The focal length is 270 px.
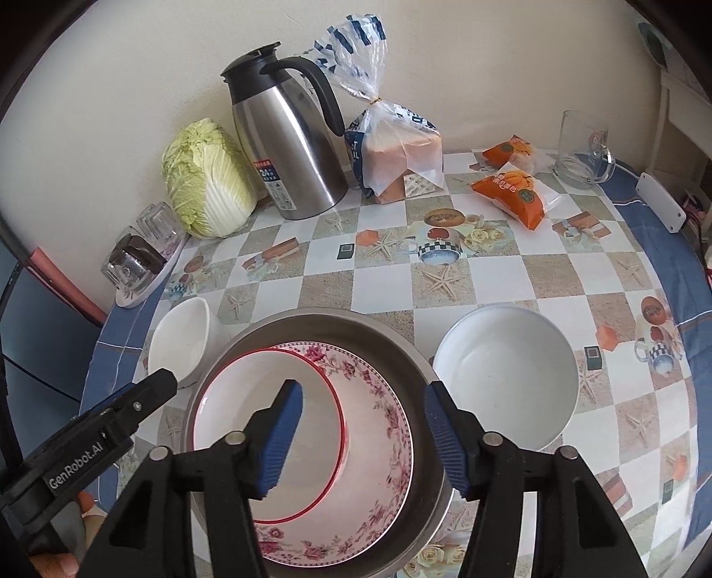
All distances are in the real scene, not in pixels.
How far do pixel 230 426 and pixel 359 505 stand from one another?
0.380 feet

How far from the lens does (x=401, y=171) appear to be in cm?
31.1

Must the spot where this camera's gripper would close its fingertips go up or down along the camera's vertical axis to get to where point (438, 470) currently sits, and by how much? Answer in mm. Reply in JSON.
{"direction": "down", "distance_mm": 61}

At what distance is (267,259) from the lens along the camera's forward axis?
0.374 meters

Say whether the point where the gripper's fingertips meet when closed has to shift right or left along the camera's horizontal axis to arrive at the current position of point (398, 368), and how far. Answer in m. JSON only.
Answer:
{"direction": "right", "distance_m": 0.026}

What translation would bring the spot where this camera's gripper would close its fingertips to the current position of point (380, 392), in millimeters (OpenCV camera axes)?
(13, 19, 58)

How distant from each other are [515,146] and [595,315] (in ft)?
0.945

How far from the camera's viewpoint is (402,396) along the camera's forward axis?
18.0 cm

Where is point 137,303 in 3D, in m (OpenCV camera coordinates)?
(-0.473, -0.022, 0.437)

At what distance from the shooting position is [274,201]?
39.5 centimetres

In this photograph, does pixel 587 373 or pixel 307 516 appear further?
pixel 587 373

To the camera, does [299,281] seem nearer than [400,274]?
No

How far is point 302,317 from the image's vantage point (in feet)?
0.760

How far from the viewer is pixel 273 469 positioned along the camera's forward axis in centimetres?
7.1

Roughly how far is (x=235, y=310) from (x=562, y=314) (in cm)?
39.3

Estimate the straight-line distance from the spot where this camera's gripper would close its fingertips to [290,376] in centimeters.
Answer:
7.3

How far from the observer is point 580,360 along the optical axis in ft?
0.644

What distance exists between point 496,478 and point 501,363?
6.64 inches

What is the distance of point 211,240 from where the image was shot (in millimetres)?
463

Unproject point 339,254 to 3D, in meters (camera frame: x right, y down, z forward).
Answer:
(-0.027, -0.074, 0.338)

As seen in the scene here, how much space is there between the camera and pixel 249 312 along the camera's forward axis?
333mm

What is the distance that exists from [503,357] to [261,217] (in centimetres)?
44.2

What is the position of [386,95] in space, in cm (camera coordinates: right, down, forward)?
(4.3, -35.9, 34.4)

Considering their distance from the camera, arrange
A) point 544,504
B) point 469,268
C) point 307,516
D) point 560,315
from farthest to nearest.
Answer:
1. point 469,268
2. point 560,315
3. point 307,516
4. point 544,504

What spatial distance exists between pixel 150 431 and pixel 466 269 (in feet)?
1.531

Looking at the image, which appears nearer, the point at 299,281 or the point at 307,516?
the point at 307,516

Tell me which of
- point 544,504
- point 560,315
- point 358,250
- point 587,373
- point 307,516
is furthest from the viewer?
point 358,250
